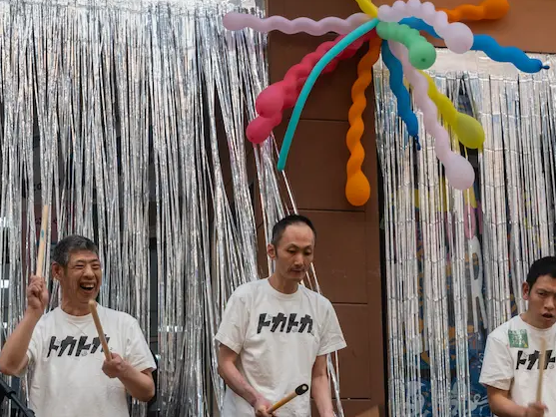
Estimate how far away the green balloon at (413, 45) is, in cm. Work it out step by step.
Edge pixels: (379, 21), (430, 67)
Real span ~ 29.3 cm
Span in pixels = sqrt((430 - 379)**2 + (67 - 21)**2) = 69 px
Focal length ~ 1040 px
Depth = focal length * real span / span in pixels = 1040 * 29.3 / 69 = 441.6 cm
